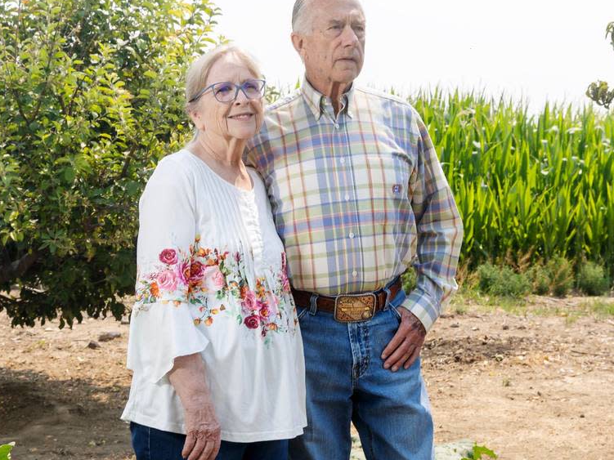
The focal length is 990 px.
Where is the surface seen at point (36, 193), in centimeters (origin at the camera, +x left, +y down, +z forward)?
(143, -19, 524)

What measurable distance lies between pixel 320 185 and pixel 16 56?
3.31 m

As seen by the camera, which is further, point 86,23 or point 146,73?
point 86,23

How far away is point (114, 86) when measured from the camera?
5387 millimetres

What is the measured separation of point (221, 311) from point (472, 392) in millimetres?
4778

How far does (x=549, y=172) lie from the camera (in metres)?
12.9

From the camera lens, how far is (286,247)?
2.95m

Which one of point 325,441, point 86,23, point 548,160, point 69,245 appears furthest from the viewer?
point 548,160

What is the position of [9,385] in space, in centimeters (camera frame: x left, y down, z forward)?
(215, 112, 719)

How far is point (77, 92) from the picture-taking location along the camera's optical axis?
5.55 m

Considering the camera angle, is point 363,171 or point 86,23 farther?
point 86,23

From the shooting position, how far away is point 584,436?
5.78 metres

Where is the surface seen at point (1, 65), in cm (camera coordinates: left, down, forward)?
(162, -87, 527)

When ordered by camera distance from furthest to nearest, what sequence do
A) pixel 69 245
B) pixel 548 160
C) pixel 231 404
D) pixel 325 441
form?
pixel 548 160 → pixel 69 245 → pixel 325 441 → pixel 231 404

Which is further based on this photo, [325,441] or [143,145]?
[143,145]

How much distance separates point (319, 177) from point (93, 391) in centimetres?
456

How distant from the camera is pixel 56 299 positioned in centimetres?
631

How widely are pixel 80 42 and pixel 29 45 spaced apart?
87 cm

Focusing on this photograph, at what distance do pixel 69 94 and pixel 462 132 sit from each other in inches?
343

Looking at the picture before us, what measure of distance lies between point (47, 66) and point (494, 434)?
3.31 m

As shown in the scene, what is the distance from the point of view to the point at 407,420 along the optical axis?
3008 mm

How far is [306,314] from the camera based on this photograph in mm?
2949

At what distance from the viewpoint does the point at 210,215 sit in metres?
2.52
